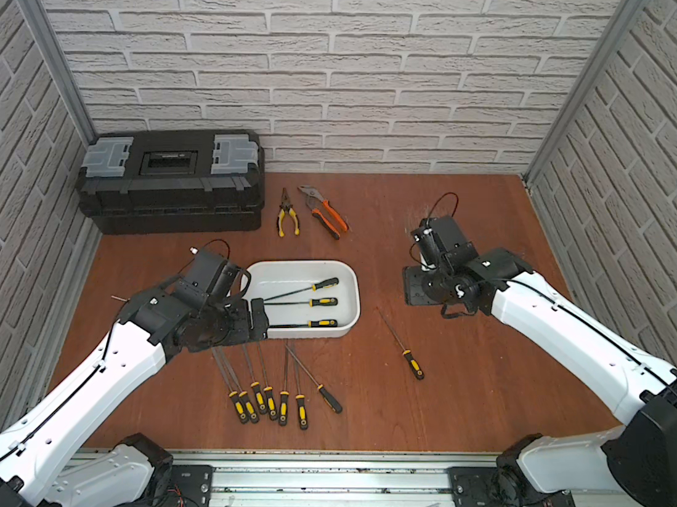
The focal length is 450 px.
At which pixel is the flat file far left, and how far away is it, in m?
(236, 398), 0.850 m
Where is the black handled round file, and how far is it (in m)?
(334, 404), 0.840 m
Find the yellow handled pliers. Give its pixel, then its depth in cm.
(285, 207), 114.4 cm
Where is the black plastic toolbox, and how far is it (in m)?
(212, 179), 0.979 m
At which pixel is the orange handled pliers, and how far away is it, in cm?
(316, 203), 116.0 cm
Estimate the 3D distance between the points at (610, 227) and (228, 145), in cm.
86.1
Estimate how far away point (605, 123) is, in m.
0.985
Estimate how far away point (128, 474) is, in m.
0.598
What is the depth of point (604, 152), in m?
0.984
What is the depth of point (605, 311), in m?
0.977
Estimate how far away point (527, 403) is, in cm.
85.6
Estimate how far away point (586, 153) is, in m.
1.046
